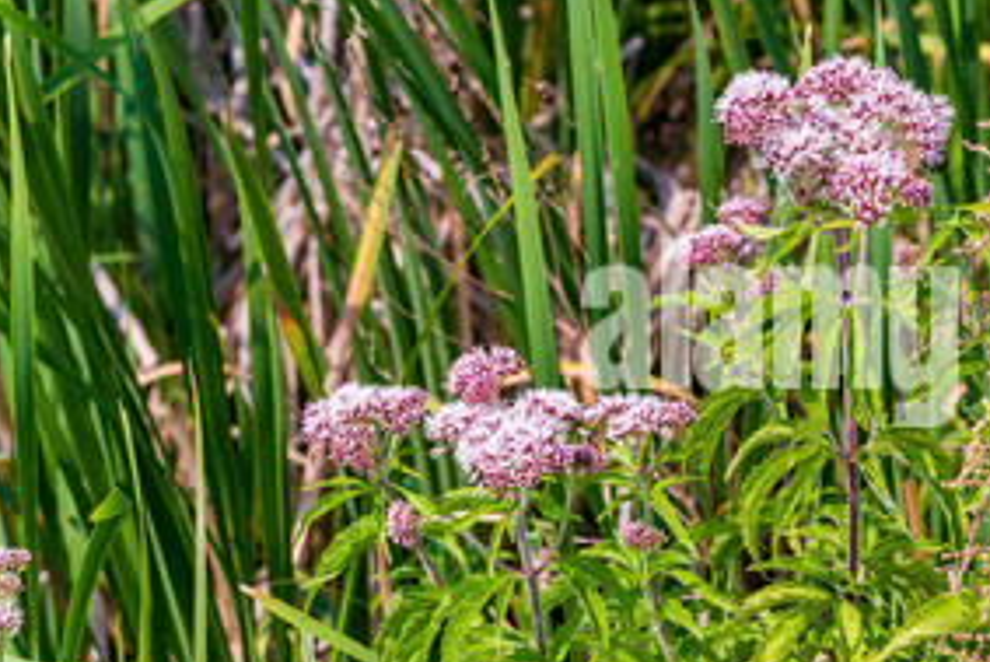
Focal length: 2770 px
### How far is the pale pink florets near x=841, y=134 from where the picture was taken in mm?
1045

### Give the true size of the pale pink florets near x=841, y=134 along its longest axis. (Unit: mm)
87

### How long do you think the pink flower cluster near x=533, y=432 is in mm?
97

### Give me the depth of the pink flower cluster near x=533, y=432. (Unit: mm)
1031

